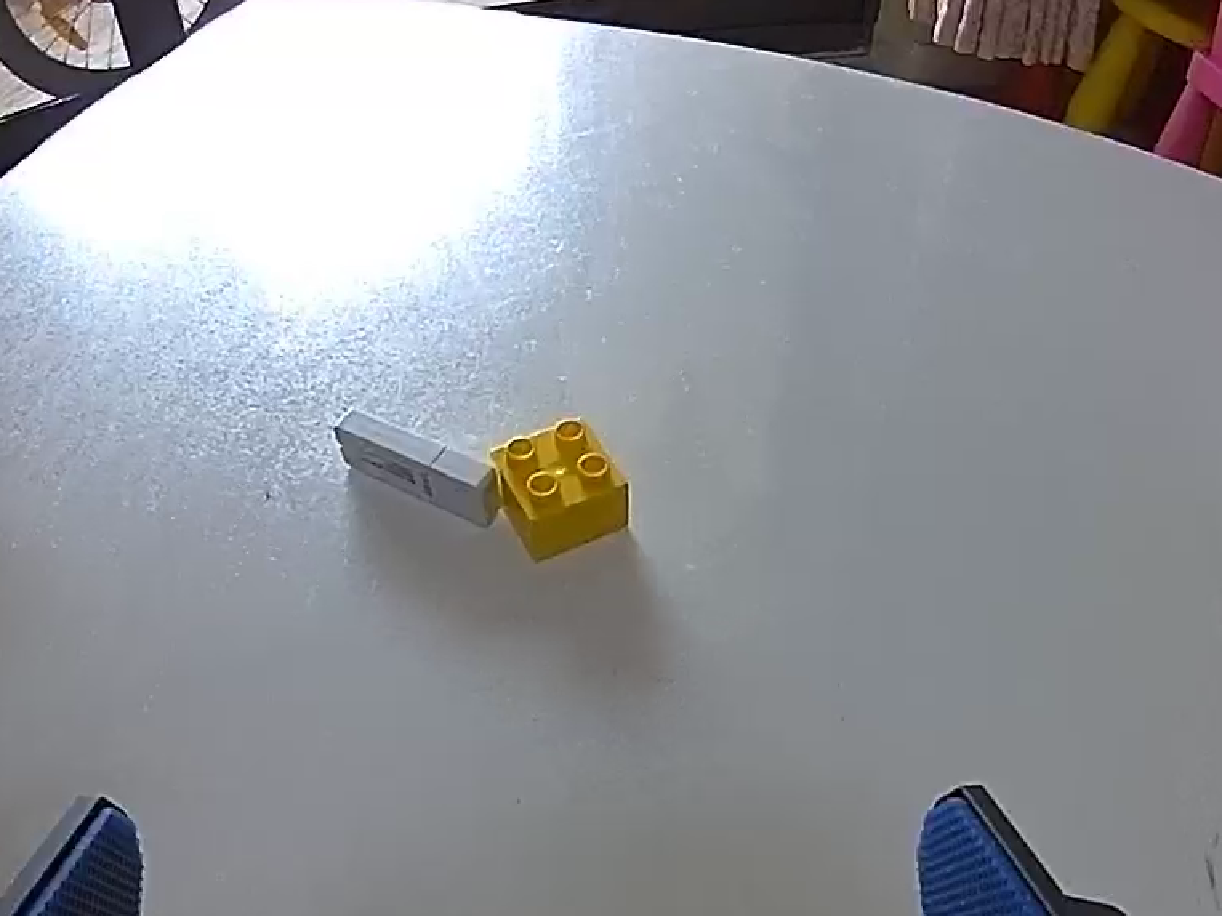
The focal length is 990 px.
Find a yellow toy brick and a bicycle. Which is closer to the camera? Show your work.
Yellow toy brick: at (564, 490), depth ≈ 28.3 cm
Bicycle: at (39, 21), depth ≈ 138.2 cm
Comparison: 28.3 < 138.2
Answer: yellow toy brick
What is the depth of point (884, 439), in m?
0.31
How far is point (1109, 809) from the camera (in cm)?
22.5
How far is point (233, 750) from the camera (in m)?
0.26
